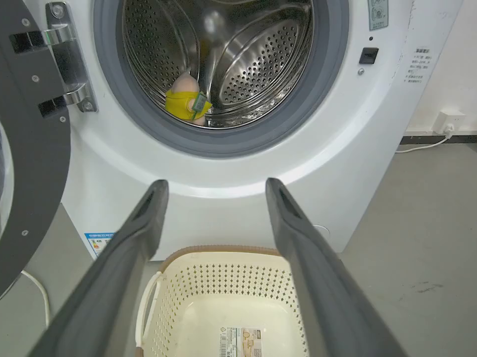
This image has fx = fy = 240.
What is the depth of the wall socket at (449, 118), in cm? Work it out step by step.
Physical size ≈ 10.9 cm
Opposite edges: (441, 134), (455, 109)
Size in the image = sqrt((455 - 441)^2 + (134 - 109)^2) = 29 px
Depth = focal length * physical size / size in the image = 240 * 10.9 / 29 = 90.2 cm
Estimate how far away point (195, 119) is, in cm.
53.1
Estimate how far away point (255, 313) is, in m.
0.515
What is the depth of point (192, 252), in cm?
47.2
